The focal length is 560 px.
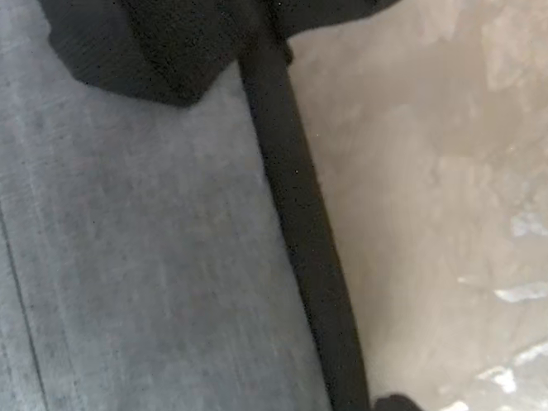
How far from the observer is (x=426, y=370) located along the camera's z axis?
0.530 feet

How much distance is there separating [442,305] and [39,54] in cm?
11.6

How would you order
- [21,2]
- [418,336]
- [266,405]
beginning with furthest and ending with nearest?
[418,336]
[266,405]
[21,2]

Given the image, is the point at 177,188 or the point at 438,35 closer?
the point at 177,188

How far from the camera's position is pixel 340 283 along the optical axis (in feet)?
0.471

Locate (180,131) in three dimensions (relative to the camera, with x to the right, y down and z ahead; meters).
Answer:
(-0.022, -0.016, 0.125)

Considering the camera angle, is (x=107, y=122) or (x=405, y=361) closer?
(x=107, y=122)

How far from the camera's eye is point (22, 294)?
12.0 centimetres

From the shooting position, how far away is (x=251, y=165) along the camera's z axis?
13.2 cm

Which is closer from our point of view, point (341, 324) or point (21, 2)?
point (21, 2)

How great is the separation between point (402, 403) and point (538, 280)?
0.071 m

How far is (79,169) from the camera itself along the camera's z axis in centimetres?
11.9

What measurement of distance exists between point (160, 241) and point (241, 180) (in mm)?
23

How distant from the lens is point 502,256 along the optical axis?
0.159 meters

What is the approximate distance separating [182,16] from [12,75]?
0.040m

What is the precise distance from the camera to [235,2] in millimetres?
121

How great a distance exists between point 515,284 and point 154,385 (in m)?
0.092

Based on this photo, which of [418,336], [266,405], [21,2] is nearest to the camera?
[21,2]

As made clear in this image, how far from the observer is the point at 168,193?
12.7 centimetres

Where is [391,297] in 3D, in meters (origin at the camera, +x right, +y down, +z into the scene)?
(0.028, 0.021, 0.160)

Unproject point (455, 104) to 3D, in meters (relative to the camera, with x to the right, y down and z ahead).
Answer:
(0.044, -0.025, 0.155)

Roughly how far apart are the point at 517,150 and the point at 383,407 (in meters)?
0.079

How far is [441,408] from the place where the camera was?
162 millimetres
